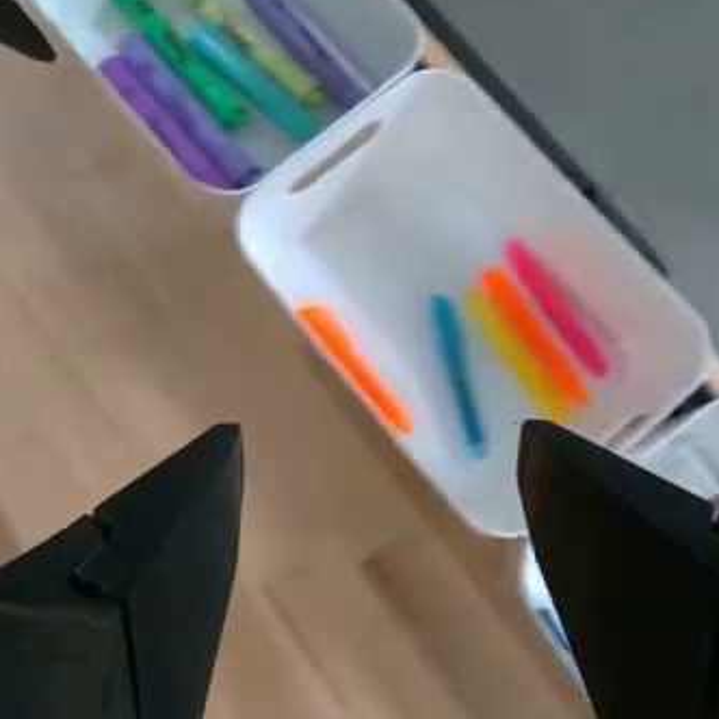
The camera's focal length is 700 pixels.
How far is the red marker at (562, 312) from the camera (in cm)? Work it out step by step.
True size ≈ 8.9 cm
Edges: (510, 241), (607, 374)
Size in pixels = √((607 - 510)² + (374 - 241)²) = 165 px
Depth = focal length · true size / size in pixels = 700 · 8.9 / 165 = 37.8 cm
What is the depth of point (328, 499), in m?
0.371
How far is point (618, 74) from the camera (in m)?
1.371
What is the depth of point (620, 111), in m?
1.351
